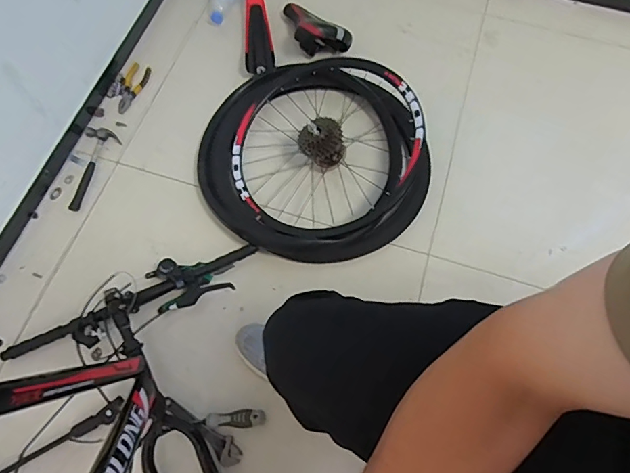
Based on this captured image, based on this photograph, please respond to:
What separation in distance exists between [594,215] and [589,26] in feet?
1.933

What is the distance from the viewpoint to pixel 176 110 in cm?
116.2

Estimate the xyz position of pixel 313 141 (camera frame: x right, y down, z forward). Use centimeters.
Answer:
(-0.3, -21.4, 101.8)

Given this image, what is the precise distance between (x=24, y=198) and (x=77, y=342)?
36.9 centimetres

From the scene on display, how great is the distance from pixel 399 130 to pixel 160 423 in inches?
33.15

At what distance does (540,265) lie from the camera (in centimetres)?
106.1

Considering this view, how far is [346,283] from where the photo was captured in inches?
40.27

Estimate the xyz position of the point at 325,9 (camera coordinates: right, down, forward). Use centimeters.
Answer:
(3.0, -64.9, 128.5)

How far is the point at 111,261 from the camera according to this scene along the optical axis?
3.328 ft

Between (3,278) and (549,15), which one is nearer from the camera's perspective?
(3,278)

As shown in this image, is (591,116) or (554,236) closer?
(554,236)

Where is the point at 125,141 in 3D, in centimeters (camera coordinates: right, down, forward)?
(-47.9, -24.1, 113.0)

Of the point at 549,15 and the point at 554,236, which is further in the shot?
the point at 549,15

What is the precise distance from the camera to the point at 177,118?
3.785 feet

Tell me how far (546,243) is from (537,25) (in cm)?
69.5

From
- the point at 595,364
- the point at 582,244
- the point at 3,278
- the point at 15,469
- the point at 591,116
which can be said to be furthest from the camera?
the point at 591,116

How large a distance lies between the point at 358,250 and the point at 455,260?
22.9cm

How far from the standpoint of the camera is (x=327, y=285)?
1.023m

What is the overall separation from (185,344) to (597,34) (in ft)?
4.618

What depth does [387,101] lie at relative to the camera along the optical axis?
3.749 feet

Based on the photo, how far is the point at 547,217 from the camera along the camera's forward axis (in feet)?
3.789

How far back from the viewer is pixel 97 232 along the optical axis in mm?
1039

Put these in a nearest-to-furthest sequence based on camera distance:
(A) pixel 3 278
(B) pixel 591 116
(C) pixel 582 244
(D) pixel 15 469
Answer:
(D) pixel 15 469 → (A) pixel 3 278 → (C) pixel 582 244 → (B) pixel 591 116
